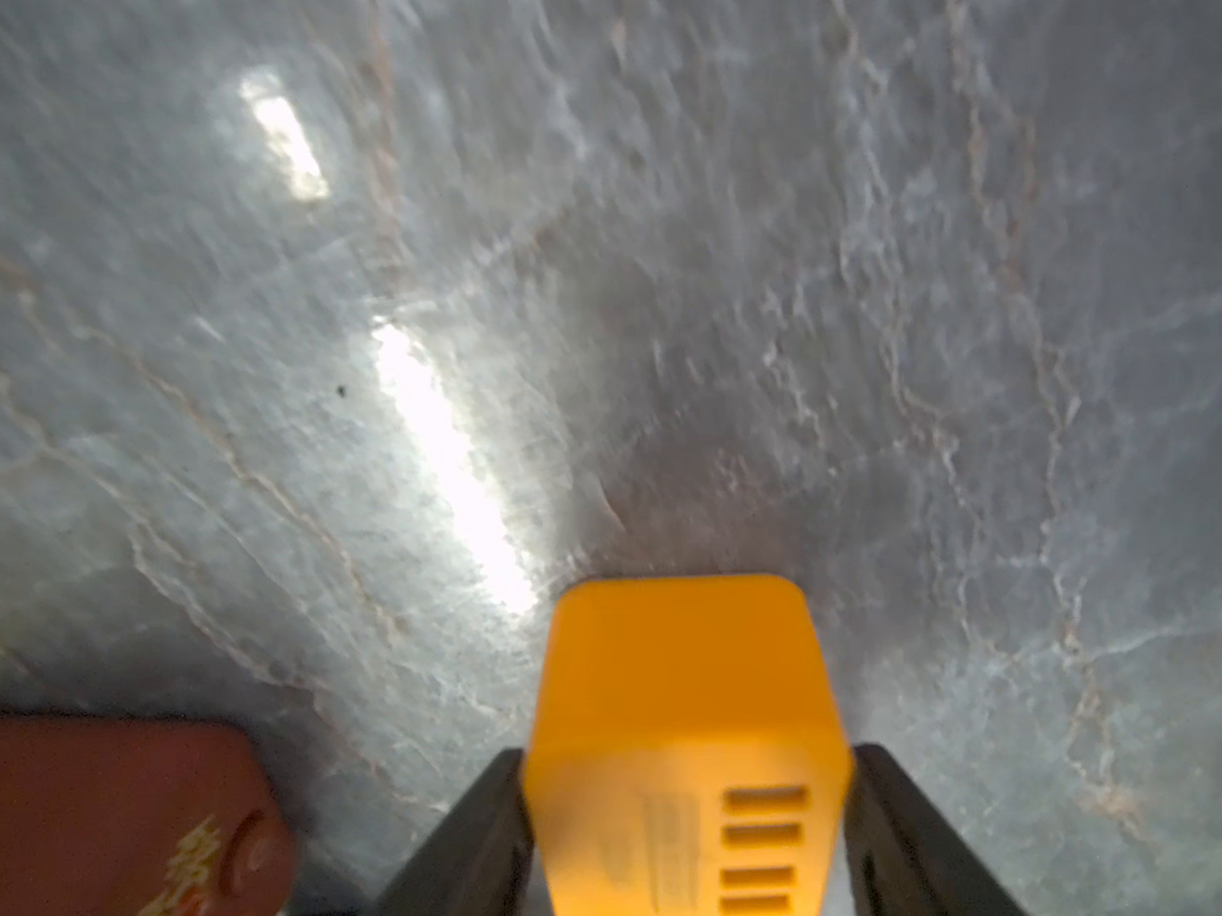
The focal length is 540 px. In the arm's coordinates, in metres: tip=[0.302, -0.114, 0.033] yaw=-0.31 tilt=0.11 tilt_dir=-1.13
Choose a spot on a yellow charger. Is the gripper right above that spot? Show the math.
Yellow charger: at (686, 760)
Where the gripper would land: (678, 776)
Offset right in the image ≈ 0.001 m
Offset up in the image ≈ 0.019 m
Image right, in the arm's axes = (cos(yaw), sin(yaw)) = (cos(-0.31), sin(-0.31)) = (0.952, -0.305)
Image up, in the arm's axes = (-sin(yaw), cos(yaw)) = (0.305, 0.952)
Move = offset right · image right + offset up · image up = 0.001 · (0.952, -0.305) + 0.019 · (0.305, 0.952) = (0.007, 0.018) m
Target = tip + move = (0.302, -0.114) + (0.007, 0.018) = (0.309, -0.096) m
Length of the move = √(0.007² + 0.018²) = 0.019 m
Lined up (within 0.02 m)? 0.019 < 0.02, so yes
